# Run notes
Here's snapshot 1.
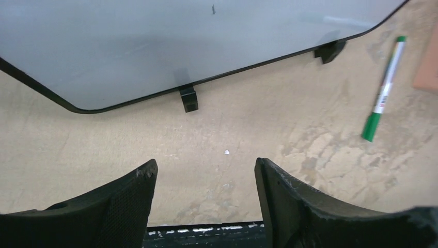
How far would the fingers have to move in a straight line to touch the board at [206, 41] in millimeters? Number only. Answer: 80
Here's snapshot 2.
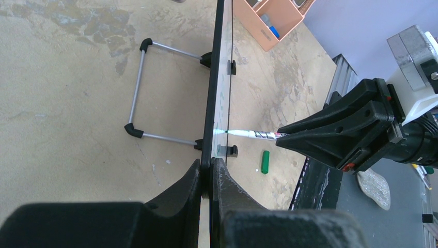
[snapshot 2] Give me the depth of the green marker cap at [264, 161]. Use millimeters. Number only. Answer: 406
